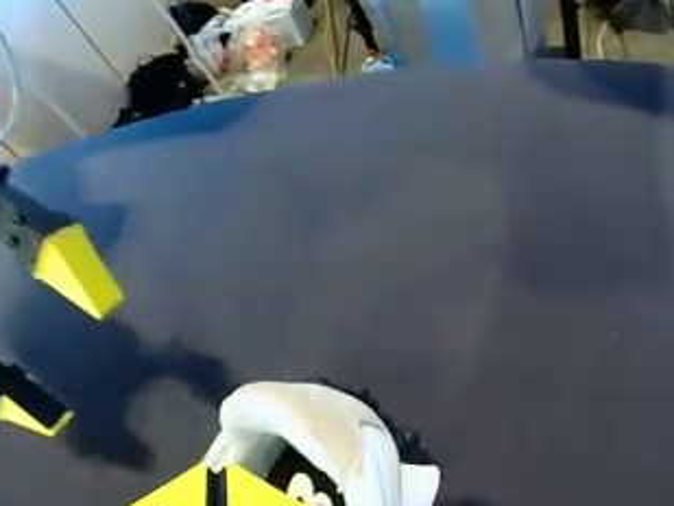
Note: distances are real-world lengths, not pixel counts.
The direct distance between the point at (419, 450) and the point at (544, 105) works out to 291mm.
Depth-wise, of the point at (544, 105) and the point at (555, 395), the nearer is the point at (555, 395).
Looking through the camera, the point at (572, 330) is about 242mm away.
